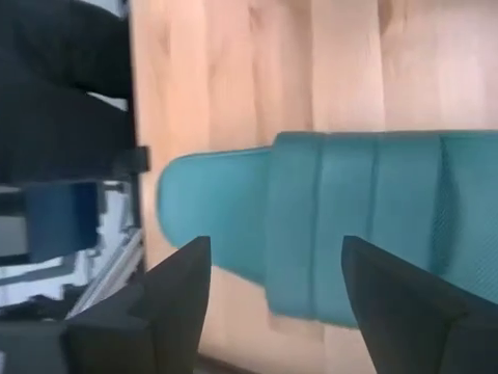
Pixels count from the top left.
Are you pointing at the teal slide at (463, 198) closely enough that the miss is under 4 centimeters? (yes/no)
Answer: No
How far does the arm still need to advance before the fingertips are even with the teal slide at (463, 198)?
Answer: Roughly 38 millimeters ahead of the tips.
